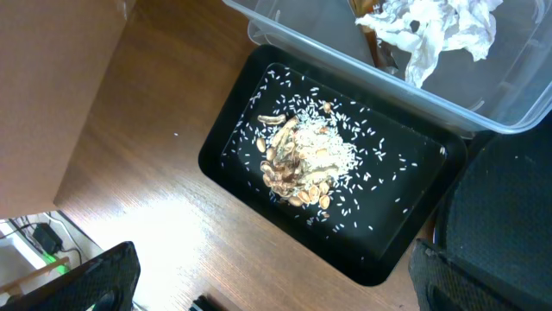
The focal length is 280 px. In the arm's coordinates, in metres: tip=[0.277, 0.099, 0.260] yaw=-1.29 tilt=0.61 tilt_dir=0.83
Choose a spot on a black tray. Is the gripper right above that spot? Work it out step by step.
Black tray: at (363, 250)
Spot straight below the gripper: (348, 195)
Error right in the picture ~ 0.018 m
Error up in the picture ~ -0.065 m
Picture right, in the arm's axes = (cos(yaw), sin(yaw)) = (cos(-1.29), sin(-1.29)) = (0.277, -0.961)
Picture up, in the arm's axes = (-sin(yaw), cos(yaw)) = (0.961, 0.277)
Move = error right * picture right + error up * picture up = 0.018 * (0.277, -0.961) + (-0.065) * (0.961, 0.277) = (-0.057, -0.035) m
Goal = tip + move = (0.277, 0.099) + (-0.057, -0.035) = (0.220, 0.064) m
Distance to move = sqrt((-0.057)**2 + (-0.035)**2) = 0.067 m
Lined up (within 0.02 m)? 0.067 >= 0.02, so no
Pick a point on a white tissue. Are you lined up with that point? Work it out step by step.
White tissue: at (457, 22)
Spot straight below the gripper: (348, 195)
Error right in the picture ~ 0.111 m
Error up in the picture ~ 0.180 m
Picture right, in the arm's axes = (cos(yaw), sin(yaw)) = (cos(-1.29), sin(-1.29)) = (0.277, -0.961)
Picture up, in the arm's axes = (-sin(yaw), cos(yaw)) = (0.961, 0.277)
Move = error right * picture right + error up * picture up = 0.111 * (0.277, -0.961) + 0.180 * (0.961, 0.277) = (0.204, -0.057) m
Goal = tip + move = (0.277, 0.099) + (0.204, -0.057) = (0.481, 0.042) m
Distance to move = sqrt(0.204**2 + (-0.057)**2) = 0.212 m
Lined up (within 0.02 m)? 0.212 >= 0.02, so no
